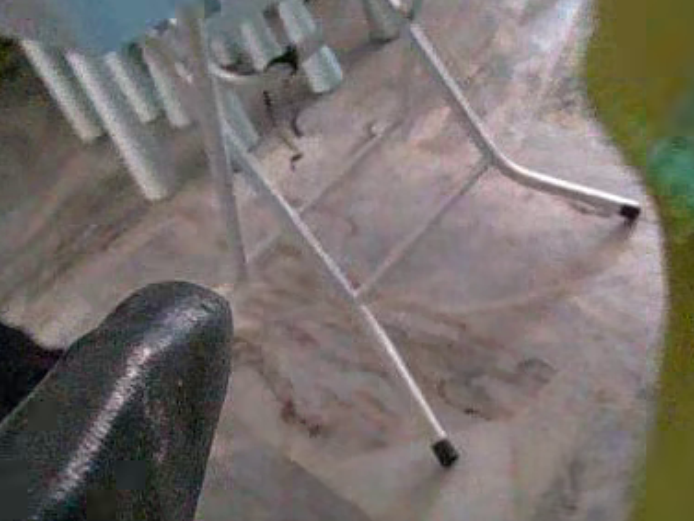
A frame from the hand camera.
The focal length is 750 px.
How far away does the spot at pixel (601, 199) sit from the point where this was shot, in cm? About 113.5 cm.
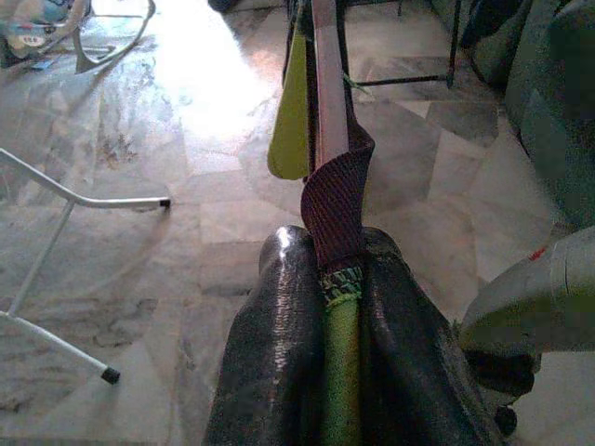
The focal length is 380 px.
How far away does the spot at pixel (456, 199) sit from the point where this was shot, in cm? About 108.4 cm.
